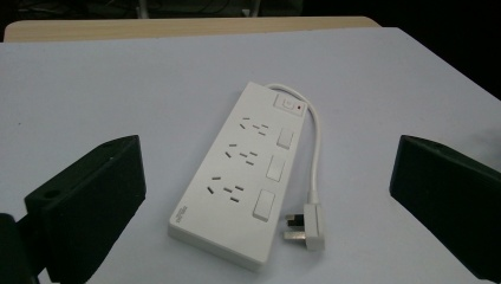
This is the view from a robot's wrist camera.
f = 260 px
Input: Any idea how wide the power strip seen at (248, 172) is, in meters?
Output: 0.08 m.
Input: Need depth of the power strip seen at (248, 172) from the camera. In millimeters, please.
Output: 250 mm.
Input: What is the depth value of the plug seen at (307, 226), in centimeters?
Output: 22 cm.
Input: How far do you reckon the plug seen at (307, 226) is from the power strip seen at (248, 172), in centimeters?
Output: 7 cm.
